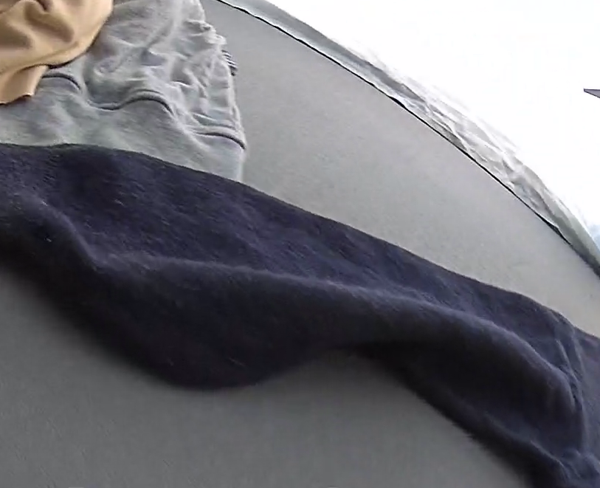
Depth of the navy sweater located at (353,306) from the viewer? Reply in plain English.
Roughly 25.5 centimetres.
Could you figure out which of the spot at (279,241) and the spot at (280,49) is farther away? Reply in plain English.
The spot at (280,49) sits farther back.
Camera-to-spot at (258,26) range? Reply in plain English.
Maybe 60.8 centimetres.
